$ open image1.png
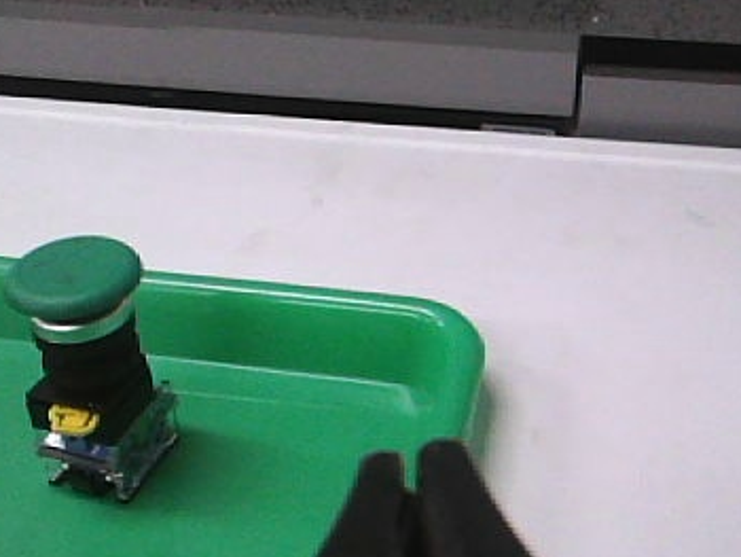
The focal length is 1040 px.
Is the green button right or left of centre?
left
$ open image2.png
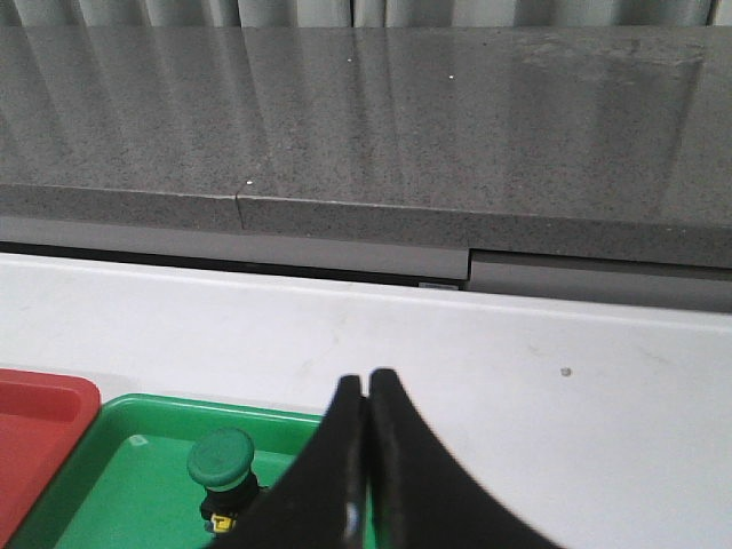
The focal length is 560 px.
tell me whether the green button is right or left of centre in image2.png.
left
